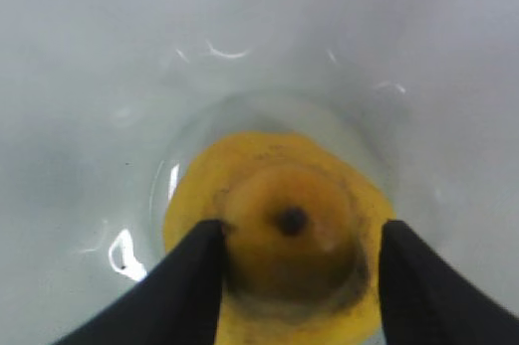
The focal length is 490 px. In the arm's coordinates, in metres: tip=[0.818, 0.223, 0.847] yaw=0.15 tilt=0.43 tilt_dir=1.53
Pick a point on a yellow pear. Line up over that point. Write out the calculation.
Yellow pear: pixel (303, 216)
Going straight down, the gripper lands at: (302, 256)
Offset right in the picture ≈ -0.002 m
Offset up in the picture ≈ 0.012 m
Picture right, in the arm's axes = (cos(yaw), sin(yaw)) = (cos(0.15), sin(0.15)) = (0.989, 0.149)
Picture up, in the arm's axes = (-sin(yaw), cos(yaw)) = (-0.149, 0.989)
Move = offset right × picture right + offset up × picture up = -0.002 × (0.989, 0.149) + 0.012 × (-0.149, 0.989) = (-0.004, 0.012) m
Target = tip + move = (0.818, 0.223) + (-0.004, 0.012) = (0.814, 0.235) m
Distance to move = √((-0.004)² + 0.012²) = 0.013 m
Lined up before moving (within 0.02 m)? 0.013 < 0.02, so yes
